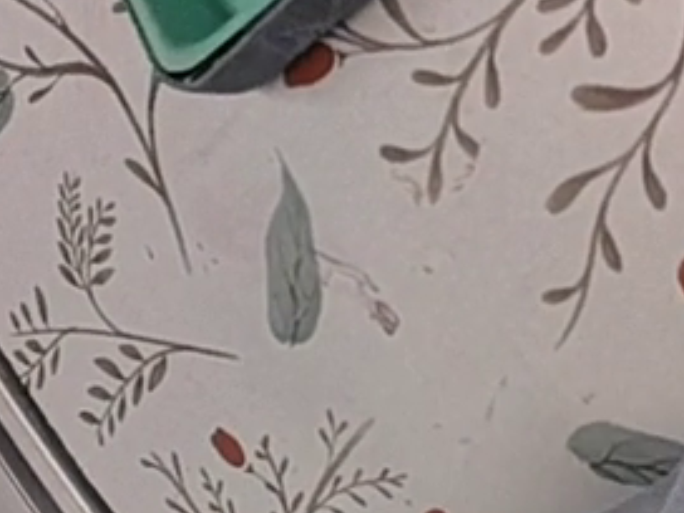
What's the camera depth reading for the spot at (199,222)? 15.6 cm
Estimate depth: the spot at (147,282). 16.5 cm
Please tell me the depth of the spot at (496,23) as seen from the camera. 12.3 cm
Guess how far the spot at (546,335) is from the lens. 12.1 cm
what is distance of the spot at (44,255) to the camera 18.2 cm
